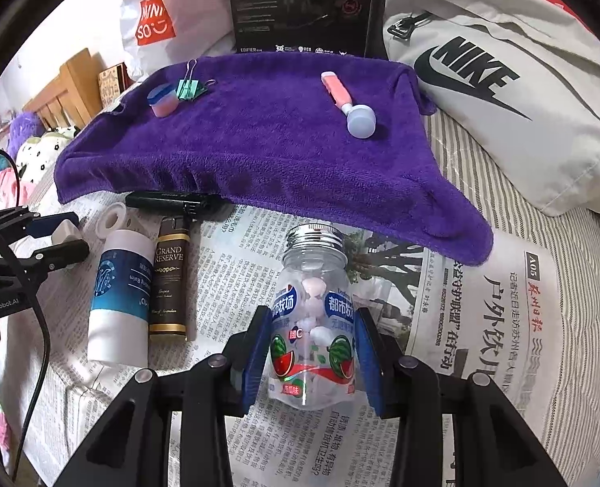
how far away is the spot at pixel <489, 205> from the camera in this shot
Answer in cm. 15.9
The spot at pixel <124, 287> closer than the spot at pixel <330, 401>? no
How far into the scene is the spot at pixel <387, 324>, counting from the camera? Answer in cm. 12.0
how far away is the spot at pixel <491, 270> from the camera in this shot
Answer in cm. 12.6
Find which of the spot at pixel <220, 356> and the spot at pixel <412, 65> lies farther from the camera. spot at pixel <412, 65>
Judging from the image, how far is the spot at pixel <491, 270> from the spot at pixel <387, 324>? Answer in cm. 8.2
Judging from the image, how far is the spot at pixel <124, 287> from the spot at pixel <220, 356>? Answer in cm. 7.2
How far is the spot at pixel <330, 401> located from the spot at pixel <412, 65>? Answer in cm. 32.3
